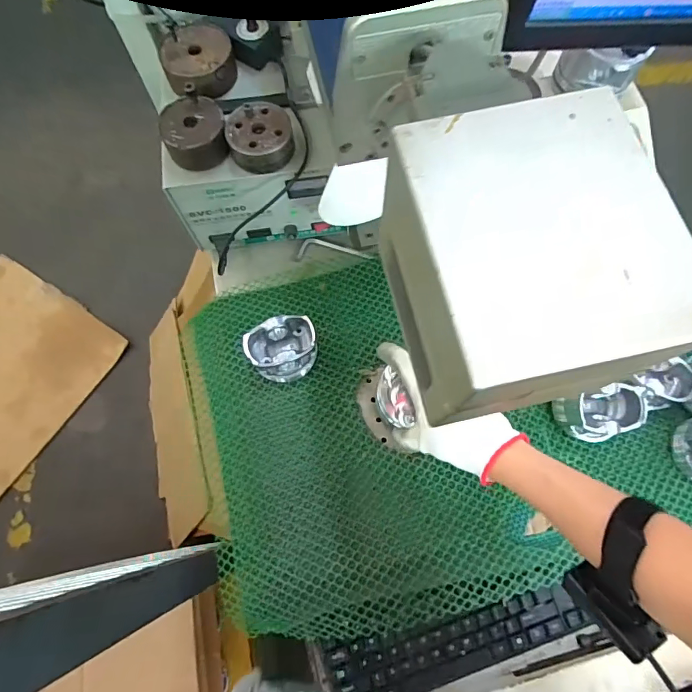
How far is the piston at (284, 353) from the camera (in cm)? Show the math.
Edges: (242, 348), (317, 348)
Real span ≈ 9.2 cm
Apparent span = 317 - 242 = 75 px
Focal length ≈ 450 px
Depth = focal length · real span / apparent span = 450 · 9.2 / 75 = 55.2 cm
